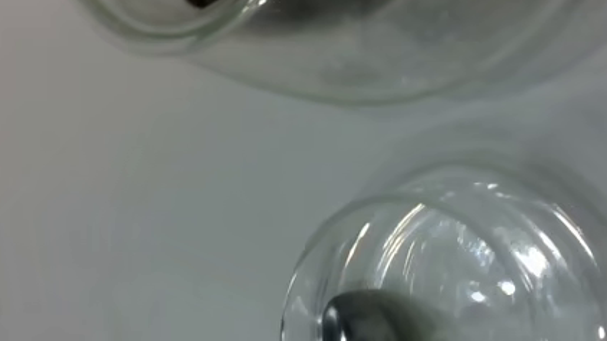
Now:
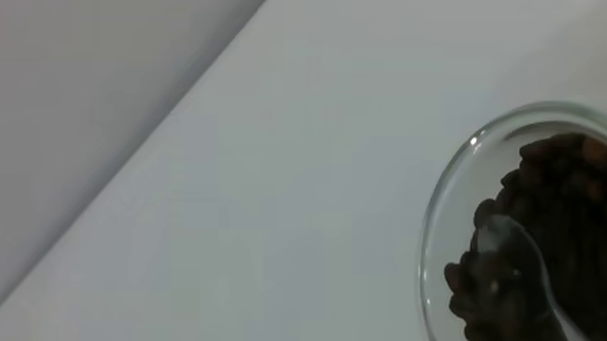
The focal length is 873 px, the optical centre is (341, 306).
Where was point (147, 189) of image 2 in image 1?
out of view
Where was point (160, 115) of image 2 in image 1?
out of view
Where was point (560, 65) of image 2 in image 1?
out of view
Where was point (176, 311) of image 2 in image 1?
out of view
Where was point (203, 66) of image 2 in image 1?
out of view
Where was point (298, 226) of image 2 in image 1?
out of view
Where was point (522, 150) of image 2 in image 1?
out of view
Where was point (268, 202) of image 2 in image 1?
out of view
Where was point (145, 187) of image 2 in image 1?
out of view
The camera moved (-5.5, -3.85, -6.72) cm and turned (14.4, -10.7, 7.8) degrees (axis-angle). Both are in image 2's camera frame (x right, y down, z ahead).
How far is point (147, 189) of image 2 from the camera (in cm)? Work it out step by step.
Match in image 1: out of view, so can't triangulate
Depth by eye ≈ 58.4 cm
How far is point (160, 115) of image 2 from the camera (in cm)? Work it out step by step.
Match in image 1: out of view, so can't triangulate
Depth by eye ≈ 56.7 cm
